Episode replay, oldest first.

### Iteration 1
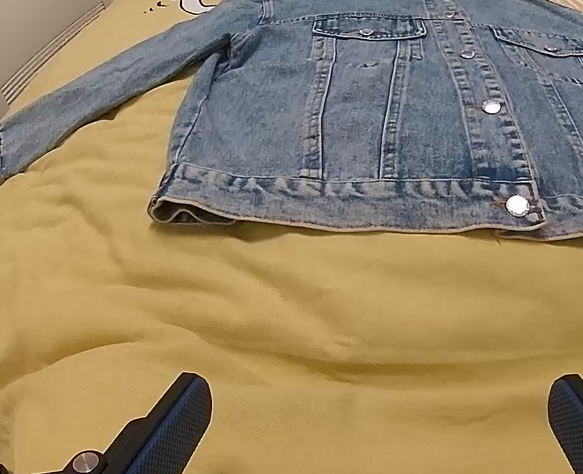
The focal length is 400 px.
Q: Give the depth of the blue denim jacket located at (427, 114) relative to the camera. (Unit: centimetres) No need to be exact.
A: 30 cm
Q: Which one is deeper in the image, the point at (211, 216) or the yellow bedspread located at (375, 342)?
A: the point at (211, 216)
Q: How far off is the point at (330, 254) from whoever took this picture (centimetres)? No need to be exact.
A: 25 cm
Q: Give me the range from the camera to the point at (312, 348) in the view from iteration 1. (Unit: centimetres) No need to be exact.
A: 22 cm
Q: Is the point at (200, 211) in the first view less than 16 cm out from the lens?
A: no

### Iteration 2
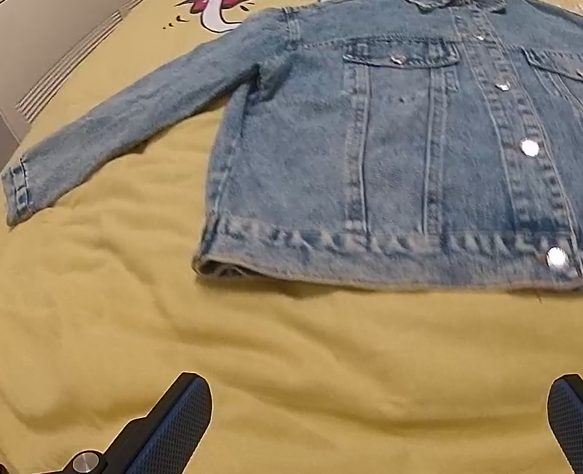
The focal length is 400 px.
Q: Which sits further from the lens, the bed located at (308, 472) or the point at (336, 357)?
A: the point at (336, 357)
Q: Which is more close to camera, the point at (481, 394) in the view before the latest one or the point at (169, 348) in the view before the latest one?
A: the point at (481, 394) in the view before the latest one
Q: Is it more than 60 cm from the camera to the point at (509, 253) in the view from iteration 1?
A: no
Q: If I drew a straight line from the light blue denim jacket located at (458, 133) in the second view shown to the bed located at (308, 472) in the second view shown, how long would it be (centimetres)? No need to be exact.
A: 29 cm
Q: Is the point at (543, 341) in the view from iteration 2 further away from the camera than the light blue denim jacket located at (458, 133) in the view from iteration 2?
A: no
